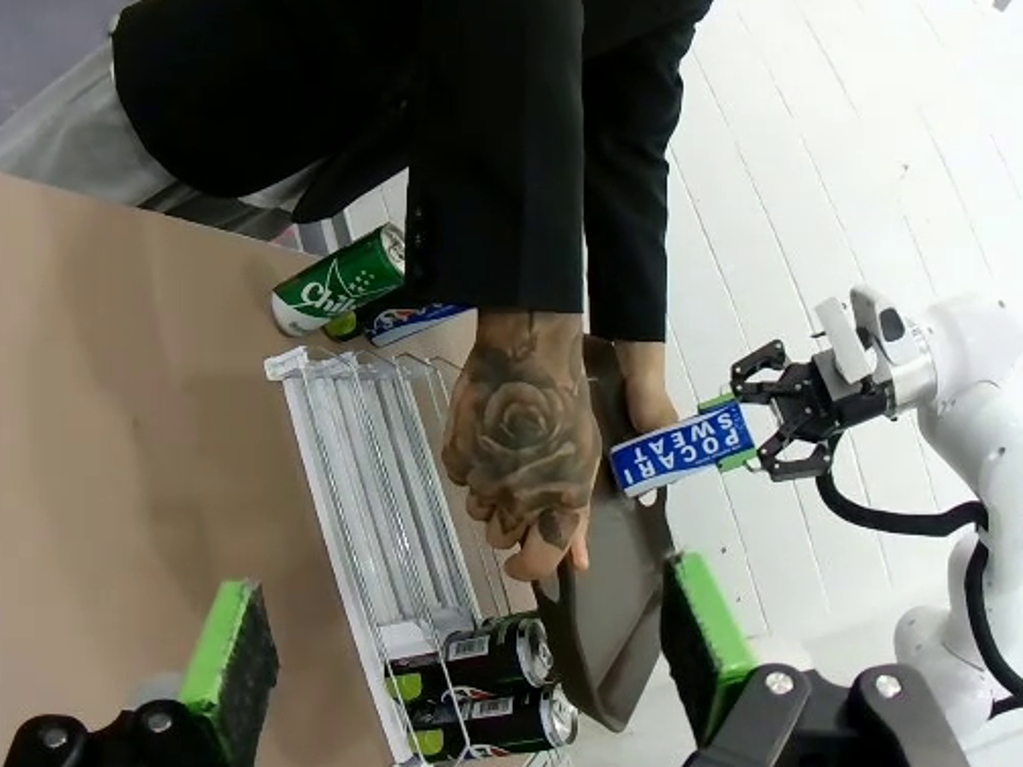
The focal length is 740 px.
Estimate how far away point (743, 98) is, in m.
2.063
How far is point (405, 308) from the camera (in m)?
0.671
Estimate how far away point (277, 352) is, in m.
0.614
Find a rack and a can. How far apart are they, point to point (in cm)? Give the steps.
Rack: pixel (419, 578), depth ≈ 68.0 cm
Can: pixel (365, 269), depth ≈ 58.6 cm
Offset across the image ≈ 28.3 cm
Depth offset = 68.0 - 58.6 = 9.4 cm
Straight-line distance = √(offset across the image² + depth offset²) = √(28.3² + 9.4²) = 29.8 cm
